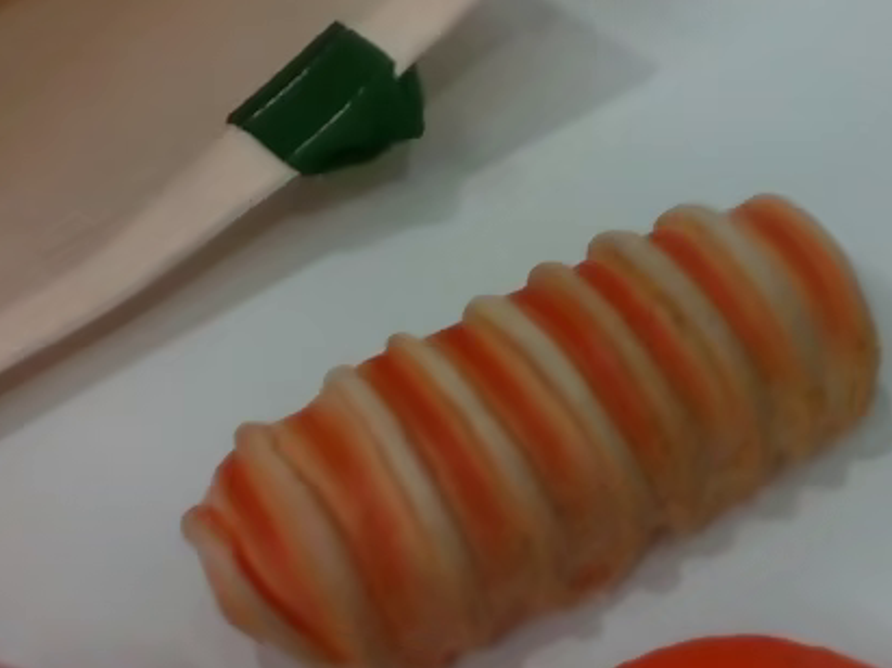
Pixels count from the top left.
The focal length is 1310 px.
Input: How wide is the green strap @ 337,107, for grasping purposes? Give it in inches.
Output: 1.5 inches
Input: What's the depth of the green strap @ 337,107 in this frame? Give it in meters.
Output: 0.336 meters
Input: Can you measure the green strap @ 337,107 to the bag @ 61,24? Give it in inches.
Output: 4.3 inches
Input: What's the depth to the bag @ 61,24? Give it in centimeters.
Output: 39.2 centimeters
